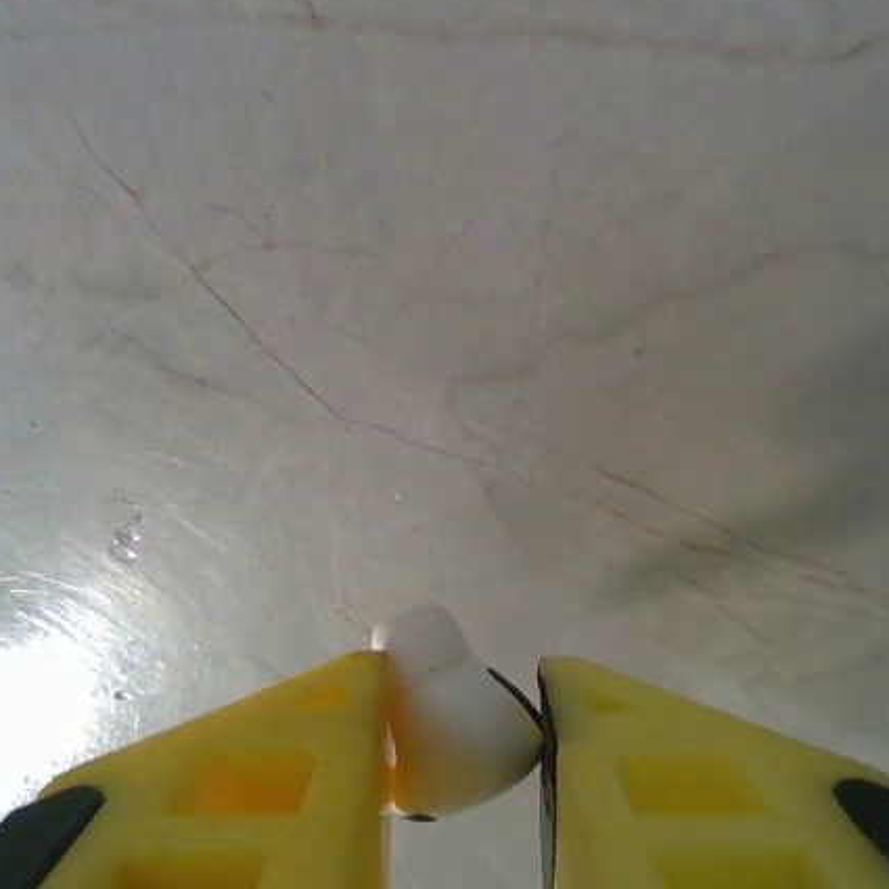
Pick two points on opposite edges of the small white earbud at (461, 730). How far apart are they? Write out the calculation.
Physical size ≈ 2.1 cm
Endpoints: (448, 611), (470, 806)
Size in the image = √((470 - 448)² + (806 - 611)²) = 196 px
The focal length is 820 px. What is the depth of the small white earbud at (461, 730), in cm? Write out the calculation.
Distance = focal length × physical size / size in the image = 820 × 2.1 / 196 = 8.8 cm
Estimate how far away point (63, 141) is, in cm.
12.2
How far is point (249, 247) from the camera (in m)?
0.113
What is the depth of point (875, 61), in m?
0.075
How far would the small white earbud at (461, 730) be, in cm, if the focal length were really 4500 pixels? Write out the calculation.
Distance = focal length × physical size / size in the image = 4500 × 2.1 / 196 = 48.2 cm
